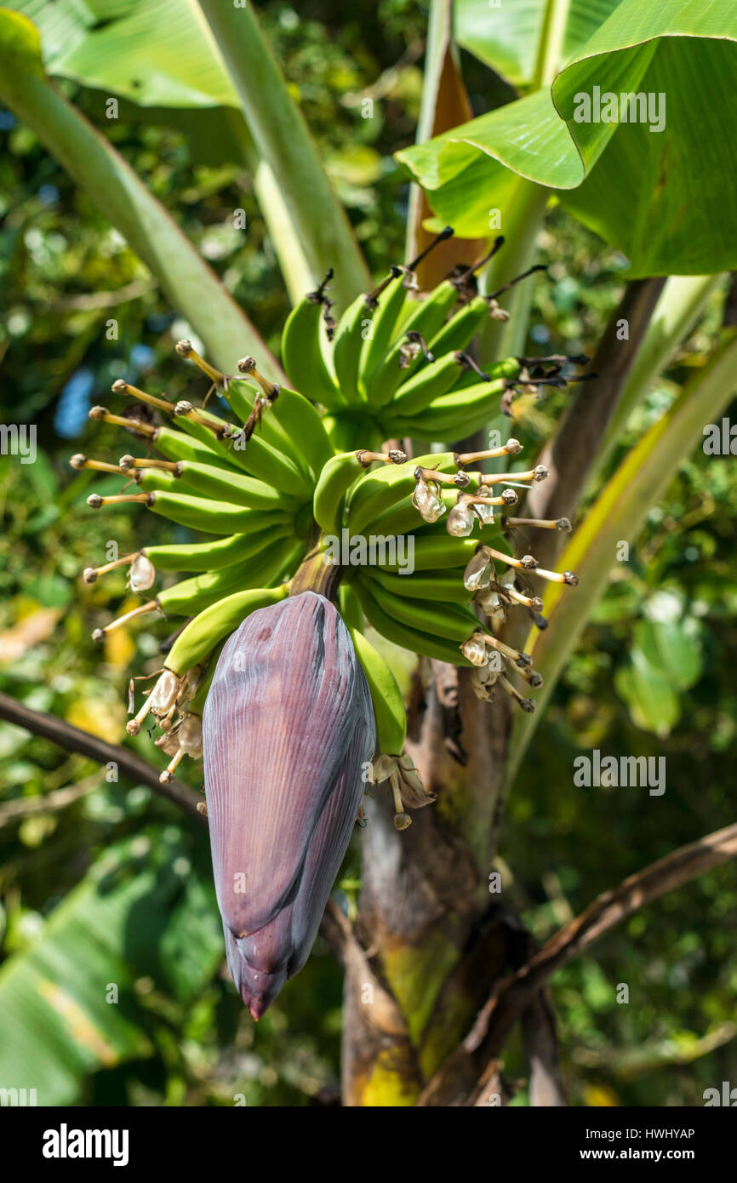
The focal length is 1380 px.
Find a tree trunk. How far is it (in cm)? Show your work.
Location: (428, 900)
Endpoints: (390, 1103), (467, 677)
Apparent span = √((467 - 390)² + (1103 - 677)²) = 433 px
Physical span ≈ 35.4 cm
Depth = focal length · physical span / apparent span = 1380 · 35.4 / 433 = 112.8 cm
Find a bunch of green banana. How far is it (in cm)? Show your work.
Location: (336, 500)
Endpoints: (133, 707), (521, 277)
Apparent span = √((521 - 133)² + (707 - 277)²) = 579 px
Physical span ≈ 40.0 cm
Depth = focal length · physical span / apparent span = 1380 · 40.0 / 579 = 95.3 cm
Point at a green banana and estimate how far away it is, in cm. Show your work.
Location: (217, 486)
Endpoints: (142, 472), (298, 503)
Apparent span = √((298 - 142)² + (503 - 472)²) = 159 px
Physical span ≈ 10.9 cm
Depth = focal length · physical span / apparent span = 1380 · 10.9 / 159 = 94.6 cm
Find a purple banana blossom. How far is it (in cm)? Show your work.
Location: (282, 783)
Endpoints: (257, 1018), (299, 595)
Apparent span = √((299 - 257)² + (1018 - 595)²) = 425 px
Physical span ≈ 24.3 cm
Depth = focal length · physical span / apparent span = 1380 · 24.3 / 425 = 78.9 cm
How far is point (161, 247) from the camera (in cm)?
125.1
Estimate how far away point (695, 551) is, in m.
1.676
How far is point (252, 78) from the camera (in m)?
1.165
